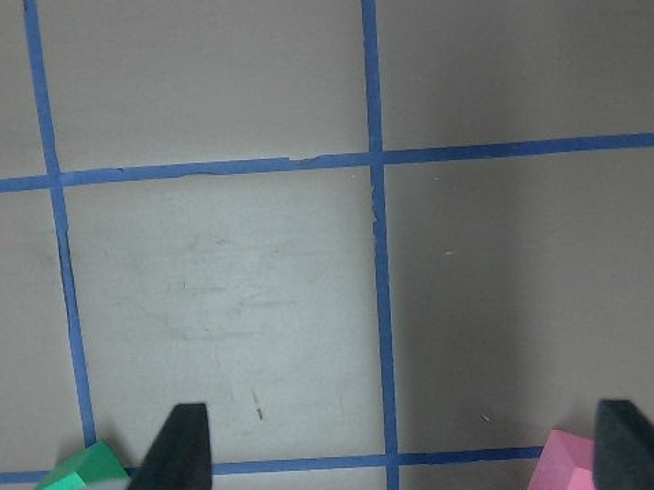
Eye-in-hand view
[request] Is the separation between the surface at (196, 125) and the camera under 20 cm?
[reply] no
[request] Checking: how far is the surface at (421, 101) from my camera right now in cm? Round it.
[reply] The surface at (421, 101) sits about 46 cm away.
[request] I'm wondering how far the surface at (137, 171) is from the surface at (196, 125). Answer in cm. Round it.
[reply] Estimated: 6 cm.
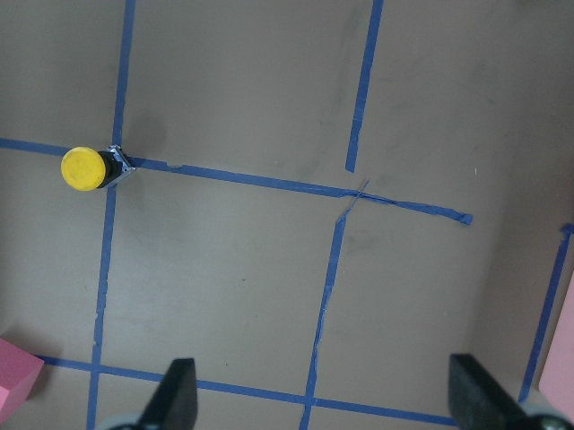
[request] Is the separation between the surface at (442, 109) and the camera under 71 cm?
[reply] yes
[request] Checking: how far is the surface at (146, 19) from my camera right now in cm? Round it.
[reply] The surface at (146, 19) sits about 42 cm away.
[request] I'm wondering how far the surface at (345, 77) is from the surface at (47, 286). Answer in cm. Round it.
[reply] Estimated: 39 cm.
